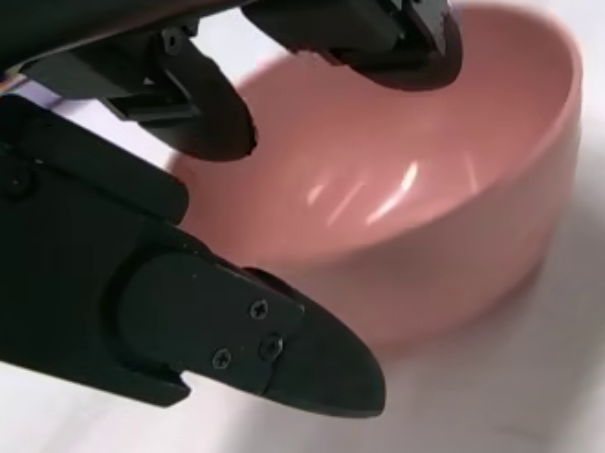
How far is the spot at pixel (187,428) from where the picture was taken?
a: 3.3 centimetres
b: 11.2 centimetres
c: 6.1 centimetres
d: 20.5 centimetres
d

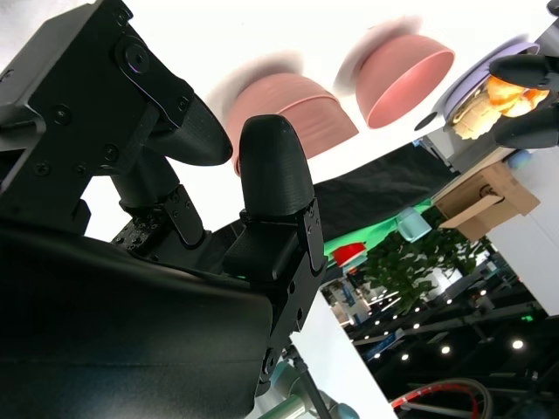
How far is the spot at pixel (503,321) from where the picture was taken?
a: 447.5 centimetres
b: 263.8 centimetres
a

